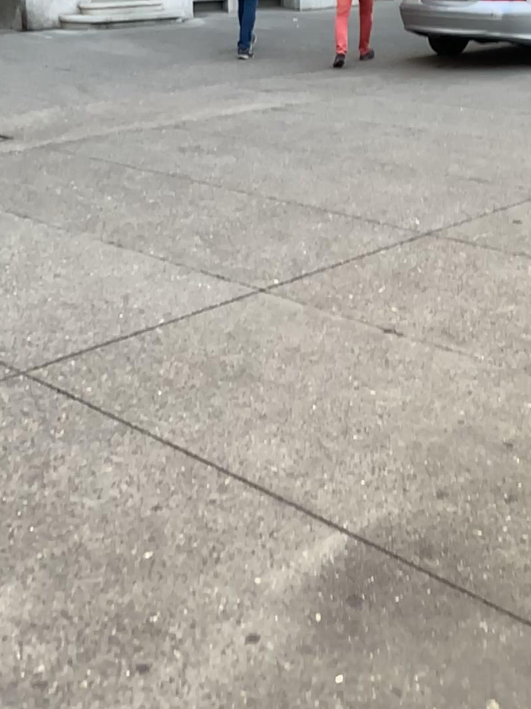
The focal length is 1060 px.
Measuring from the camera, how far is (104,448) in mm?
3043

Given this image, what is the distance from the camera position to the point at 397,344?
12.3ft

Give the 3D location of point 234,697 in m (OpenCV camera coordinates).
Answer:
(-0.06, 0.65, 2.10)

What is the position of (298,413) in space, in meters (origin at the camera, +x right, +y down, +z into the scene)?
(0.10, 0.18, 3.24)

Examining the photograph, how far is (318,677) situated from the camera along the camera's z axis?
2.14 m

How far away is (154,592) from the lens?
242 cm

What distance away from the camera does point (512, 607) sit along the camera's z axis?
2335 millimetres

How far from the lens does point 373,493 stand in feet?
9.16

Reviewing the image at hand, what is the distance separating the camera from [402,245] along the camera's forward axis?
483 centimetres

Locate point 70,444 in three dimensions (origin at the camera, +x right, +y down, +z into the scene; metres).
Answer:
(-0.56, 0.25, 3.07)

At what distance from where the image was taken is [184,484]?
285 cm

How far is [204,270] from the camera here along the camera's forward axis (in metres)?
4.54
